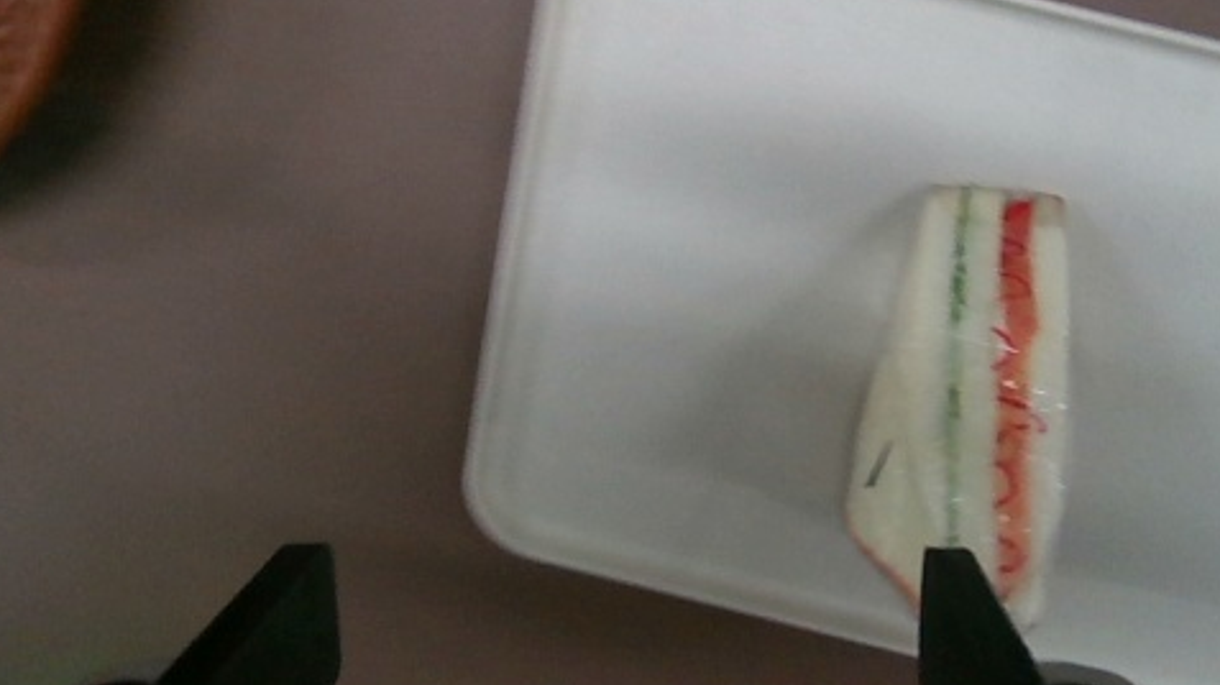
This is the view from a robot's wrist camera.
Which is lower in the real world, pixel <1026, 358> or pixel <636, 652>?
pixel <636, 652>
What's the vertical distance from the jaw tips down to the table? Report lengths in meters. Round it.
0.21 m
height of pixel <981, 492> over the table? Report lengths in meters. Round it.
0.07 m
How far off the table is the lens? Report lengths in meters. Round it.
0.35 m
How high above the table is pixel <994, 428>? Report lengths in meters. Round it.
0.07 m
